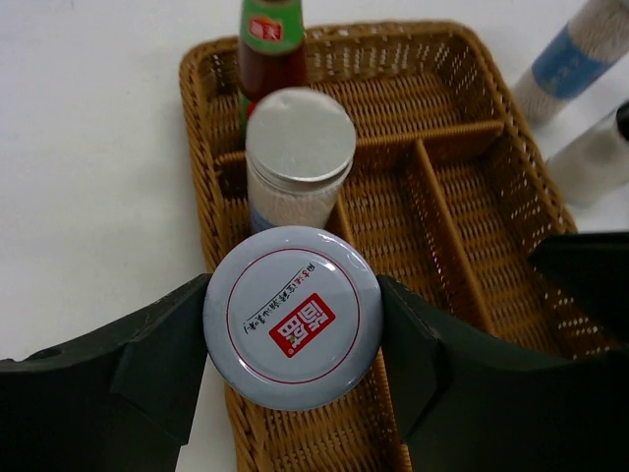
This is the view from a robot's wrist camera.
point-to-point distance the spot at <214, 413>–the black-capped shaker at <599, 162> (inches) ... 15.7
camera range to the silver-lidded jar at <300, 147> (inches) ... 7.7
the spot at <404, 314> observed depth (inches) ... 4.2
